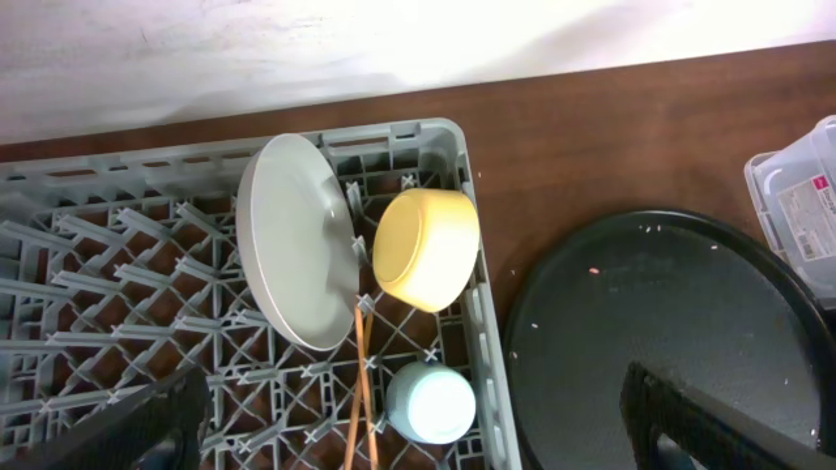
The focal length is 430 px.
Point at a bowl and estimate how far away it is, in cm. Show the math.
Location: (425, 248)
Endpoints: (411, 304), (440, 189)
Size in the image = √((440 - 411)² + (304 - 189)²) = 119 px
Real size ≈ 10.4 cm
Distance = focal length × real size / size in the image = 430 × 10.4 / 119 = 37.6 cm
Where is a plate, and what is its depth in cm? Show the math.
Location: (294, 242)
Endpoints: (279, 136), (314, 349)
Size in the image = √((314 - 279)² + (349 - 136)²) = 216 px
Real size ≈ 17.7 cm
Distance = focal length × real size / size in the image = 430 × 17.7 / 216 = 35.2 cm
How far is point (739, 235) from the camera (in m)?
0.47
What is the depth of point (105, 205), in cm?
47.0
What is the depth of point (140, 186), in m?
0.45
